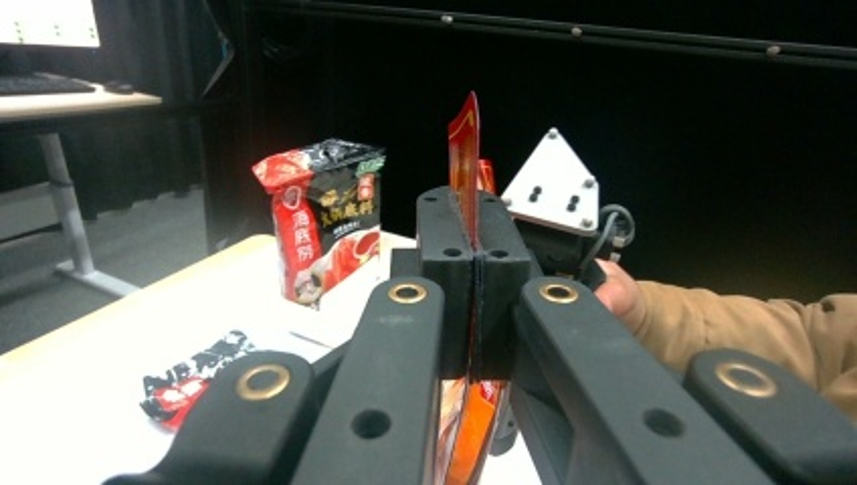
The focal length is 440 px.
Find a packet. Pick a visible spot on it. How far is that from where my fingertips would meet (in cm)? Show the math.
Where the fingertips would meet: pixel (447, 224), depth ≈ 10.8 cm
Packet: pixel (320, 178), depth ≈ 45.7 cm
Forward = object depth - fingertip depth = 45.7 - 10.8 = 34.9 cm
Right of the fingertips ≈ -11.7 cm
Down from the fingertips ≈ -6.2 cm
Distance = sqrt(forward^2 + right^2 + down^2) = sqrt(34.9^2 + (-11.7)^2 + (-6.2)^2) = 37.3 cm
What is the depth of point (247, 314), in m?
0.53
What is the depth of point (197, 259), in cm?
188.0
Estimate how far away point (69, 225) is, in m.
1.55
